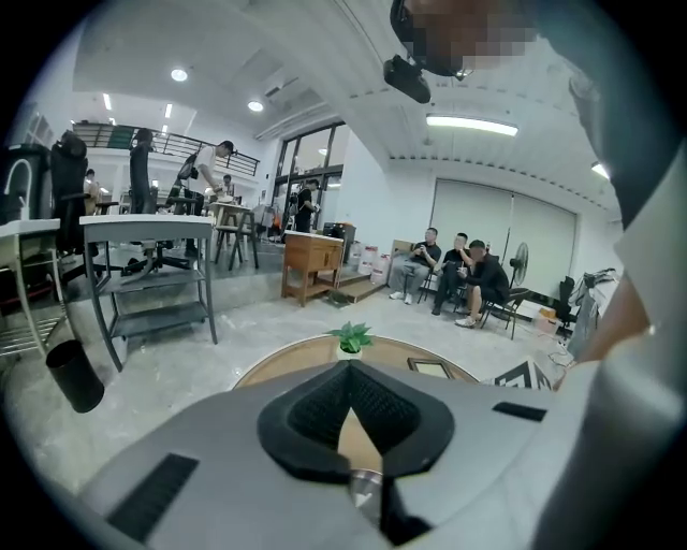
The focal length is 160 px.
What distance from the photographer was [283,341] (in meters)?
1.073

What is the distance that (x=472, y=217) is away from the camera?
272.8 cm

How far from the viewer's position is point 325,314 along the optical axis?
1616mm

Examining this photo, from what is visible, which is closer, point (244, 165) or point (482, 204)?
point (482, 204)

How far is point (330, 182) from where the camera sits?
434.7 centimetres

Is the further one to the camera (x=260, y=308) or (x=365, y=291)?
(x=365, y=291)

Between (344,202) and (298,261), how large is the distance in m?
2.894

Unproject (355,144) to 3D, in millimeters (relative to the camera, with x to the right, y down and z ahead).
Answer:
(266, -3398, 3507)

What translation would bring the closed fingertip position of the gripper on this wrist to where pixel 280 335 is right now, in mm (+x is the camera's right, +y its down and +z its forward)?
(-490, 391, 1010)

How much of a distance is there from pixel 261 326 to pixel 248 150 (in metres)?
7.381

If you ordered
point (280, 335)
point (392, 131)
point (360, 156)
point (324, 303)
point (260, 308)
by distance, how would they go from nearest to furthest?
point (280, 335) < point (260, 308) < point (324, 303) < point (392, 131) < point (360, 156)

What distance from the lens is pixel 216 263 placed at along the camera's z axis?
1.600 meters

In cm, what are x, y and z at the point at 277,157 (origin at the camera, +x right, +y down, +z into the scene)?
(-263.0, -459.9, 518.6)

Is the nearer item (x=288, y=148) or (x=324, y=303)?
(x=324, y=303)

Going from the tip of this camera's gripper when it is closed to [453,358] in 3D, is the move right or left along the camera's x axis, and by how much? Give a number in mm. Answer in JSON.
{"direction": "right", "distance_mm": 886}

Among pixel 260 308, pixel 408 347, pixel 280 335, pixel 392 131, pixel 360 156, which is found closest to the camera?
pixel 408 347

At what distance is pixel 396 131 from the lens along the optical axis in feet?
7.073

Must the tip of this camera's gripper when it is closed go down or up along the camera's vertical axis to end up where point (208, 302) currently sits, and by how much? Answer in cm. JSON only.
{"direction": "down", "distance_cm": 10.2}

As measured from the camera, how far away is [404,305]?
226.7cm

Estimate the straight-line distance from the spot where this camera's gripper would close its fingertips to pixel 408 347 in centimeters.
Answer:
47.1

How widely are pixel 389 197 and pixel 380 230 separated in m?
0.787

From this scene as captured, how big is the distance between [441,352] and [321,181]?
5.020 m

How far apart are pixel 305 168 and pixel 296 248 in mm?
4671

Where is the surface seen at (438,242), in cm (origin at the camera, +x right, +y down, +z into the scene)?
(197.2, -71.9, 313.3)

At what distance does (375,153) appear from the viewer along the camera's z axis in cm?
269.8

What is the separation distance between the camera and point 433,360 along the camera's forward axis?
0.433 metres

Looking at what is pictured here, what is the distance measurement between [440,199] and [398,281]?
2107 mm
